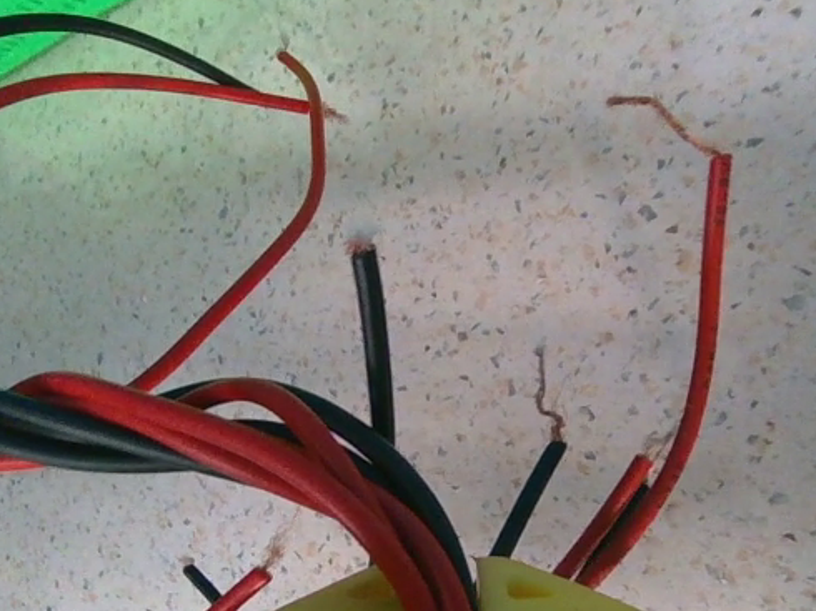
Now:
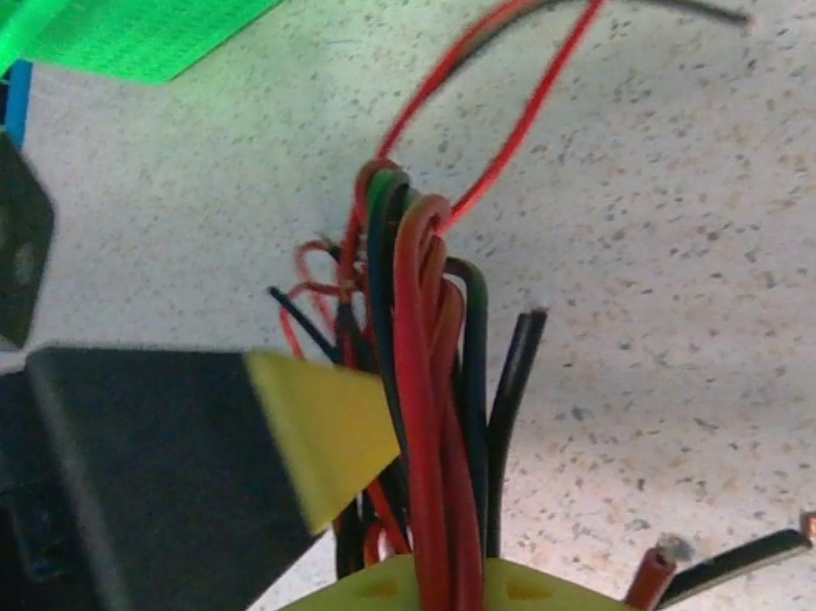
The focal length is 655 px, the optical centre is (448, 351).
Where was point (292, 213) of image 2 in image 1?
[77, 267]
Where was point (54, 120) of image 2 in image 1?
out of view
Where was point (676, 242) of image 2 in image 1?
[430, 339]
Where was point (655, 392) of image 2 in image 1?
hidden
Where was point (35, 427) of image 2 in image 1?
out of view
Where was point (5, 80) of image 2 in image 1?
out of view
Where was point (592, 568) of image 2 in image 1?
out of view
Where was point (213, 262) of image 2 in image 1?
out of view
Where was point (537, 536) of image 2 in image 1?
out of view
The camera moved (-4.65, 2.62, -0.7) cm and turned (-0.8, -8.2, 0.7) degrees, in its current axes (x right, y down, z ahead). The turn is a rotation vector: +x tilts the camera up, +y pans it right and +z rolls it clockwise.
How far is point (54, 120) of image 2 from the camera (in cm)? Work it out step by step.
In image 1: out of view, so can't triangulate
Estimated depth ≈ 50.2 cm
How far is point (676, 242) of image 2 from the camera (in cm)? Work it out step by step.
In image 1: (430, 339)
Lens distortion: small
Without the rotation = (430, 339) rotated by (0.8, 8.2, -0.7) degrees = (524, 329)
Shift in x = 524 − 676 = -152 px
Pixels from centre = 524 − 448 = 76 px
Depth = (focal length × move right − pixels from centre × move ahead) ÷ shift = (655 × (-4.65) − 76 × (-0.7)) ÷ (-152) = (-3045.75 − (-53.2)) ÷ (-152) = -2992.55 ÷ (-152) = 19.7 cm
